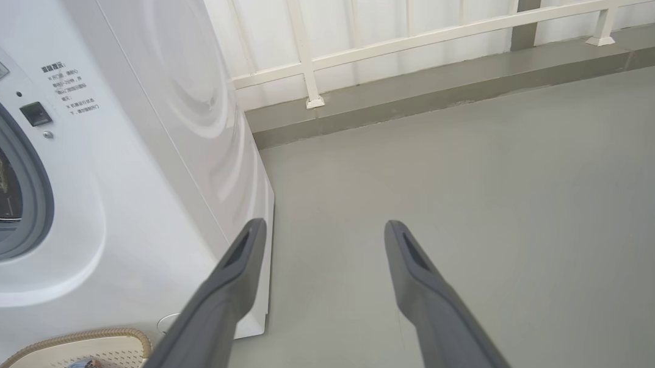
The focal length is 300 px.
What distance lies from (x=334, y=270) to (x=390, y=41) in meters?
0.84

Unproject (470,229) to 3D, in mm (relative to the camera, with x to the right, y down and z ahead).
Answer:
(297, 95, 641)

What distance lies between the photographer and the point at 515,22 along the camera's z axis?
104.4 centimetres

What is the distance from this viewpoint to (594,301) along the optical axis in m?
0.48

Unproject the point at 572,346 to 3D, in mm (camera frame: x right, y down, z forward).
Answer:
(351, 234, 436)

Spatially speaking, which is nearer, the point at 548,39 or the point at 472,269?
the point at 472,269

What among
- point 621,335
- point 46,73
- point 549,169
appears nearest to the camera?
point 46,73

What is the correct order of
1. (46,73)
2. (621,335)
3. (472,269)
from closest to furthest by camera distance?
1. (46,73)
2. (621,335)
3. (472,269)

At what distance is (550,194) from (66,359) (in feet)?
3.19

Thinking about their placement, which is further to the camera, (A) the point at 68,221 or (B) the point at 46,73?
(A) the point at 68,221

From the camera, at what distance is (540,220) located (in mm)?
627

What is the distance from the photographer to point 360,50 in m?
1.06

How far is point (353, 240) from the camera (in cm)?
68.1

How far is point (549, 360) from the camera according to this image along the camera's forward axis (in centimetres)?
42.9

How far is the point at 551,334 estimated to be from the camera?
1.494 ft

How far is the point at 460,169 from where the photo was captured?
0.81 meters

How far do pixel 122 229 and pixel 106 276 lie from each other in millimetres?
97

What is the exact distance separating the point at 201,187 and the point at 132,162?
0.351ft

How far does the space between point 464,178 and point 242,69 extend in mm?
822

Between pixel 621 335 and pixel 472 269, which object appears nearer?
pixel 621 335

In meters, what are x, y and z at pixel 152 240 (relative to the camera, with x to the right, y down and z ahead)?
(-0.215, 0.070, 0.363)

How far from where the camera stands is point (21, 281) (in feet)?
1.33

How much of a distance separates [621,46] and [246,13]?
50.99 inches
